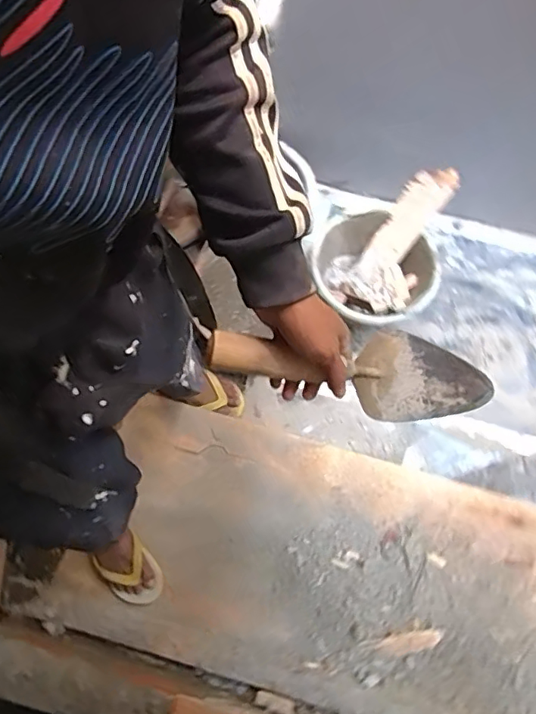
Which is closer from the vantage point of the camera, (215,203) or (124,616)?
(215,203)

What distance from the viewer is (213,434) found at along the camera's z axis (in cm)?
125.1

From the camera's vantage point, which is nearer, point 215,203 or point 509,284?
point 215,203

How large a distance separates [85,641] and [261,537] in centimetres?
40.4

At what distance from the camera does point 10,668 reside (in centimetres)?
100.0

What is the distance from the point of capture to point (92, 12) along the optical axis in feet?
0.73

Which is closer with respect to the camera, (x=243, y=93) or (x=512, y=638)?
(x=243, y=93)

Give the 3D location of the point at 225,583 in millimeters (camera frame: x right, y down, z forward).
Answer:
(-89, 481, 1169)

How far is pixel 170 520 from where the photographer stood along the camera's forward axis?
3.993 feet

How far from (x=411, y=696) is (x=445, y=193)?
101.9 centimetres

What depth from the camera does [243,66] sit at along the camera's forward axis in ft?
1.29

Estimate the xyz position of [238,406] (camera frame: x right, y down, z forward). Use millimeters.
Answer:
(-70, 116, 1291)

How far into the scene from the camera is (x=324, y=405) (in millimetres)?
1278

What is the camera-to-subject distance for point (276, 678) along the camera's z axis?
1075 mm

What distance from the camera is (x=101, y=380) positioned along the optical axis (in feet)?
1.44

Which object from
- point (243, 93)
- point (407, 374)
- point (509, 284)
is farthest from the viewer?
point (509, 284)

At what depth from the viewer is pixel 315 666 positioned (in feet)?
3.56

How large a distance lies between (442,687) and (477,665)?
0.08 m

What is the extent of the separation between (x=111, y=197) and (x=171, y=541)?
1.06 metres

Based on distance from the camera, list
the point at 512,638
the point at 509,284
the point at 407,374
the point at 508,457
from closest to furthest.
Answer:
the point at 407,374, the point at 512,638, the point at 508,457, the point at 509,284

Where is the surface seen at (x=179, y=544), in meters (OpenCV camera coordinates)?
(-0.192, 0.411, 1.201)

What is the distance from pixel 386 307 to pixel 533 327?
1.207 ft

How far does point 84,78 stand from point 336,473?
1.06m
